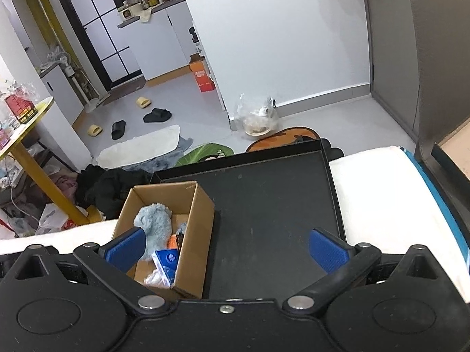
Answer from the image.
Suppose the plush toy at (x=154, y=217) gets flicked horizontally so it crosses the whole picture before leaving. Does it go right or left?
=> right
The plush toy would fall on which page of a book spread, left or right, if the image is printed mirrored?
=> right
